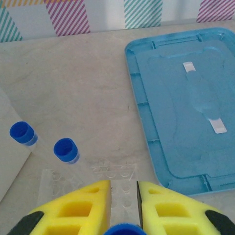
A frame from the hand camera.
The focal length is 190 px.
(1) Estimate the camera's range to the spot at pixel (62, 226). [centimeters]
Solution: ~5.7 cm.
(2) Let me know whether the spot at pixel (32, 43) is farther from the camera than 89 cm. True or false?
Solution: False.
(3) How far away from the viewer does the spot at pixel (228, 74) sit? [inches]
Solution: ~14.4 in.
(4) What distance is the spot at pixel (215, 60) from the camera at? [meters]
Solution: ~0.389 m.
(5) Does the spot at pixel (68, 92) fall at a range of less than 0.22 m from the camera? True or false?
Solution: False.
